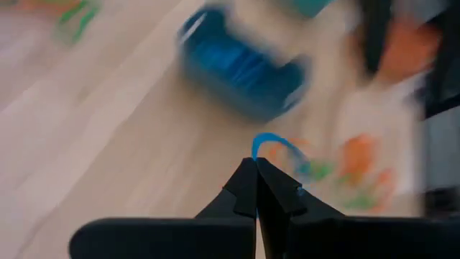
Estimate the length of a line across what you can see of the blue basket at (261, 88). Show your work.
Physical size ≈ 15.8 cm
Opposite edges: (182, 29), (298, 100)
Apparent size = √((298 - 182)² + (100 - 29)²) = 136 px
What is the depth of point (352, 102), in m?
0.40
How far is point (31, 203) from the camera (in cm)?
19.6
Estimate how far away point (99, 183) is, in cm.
22.0
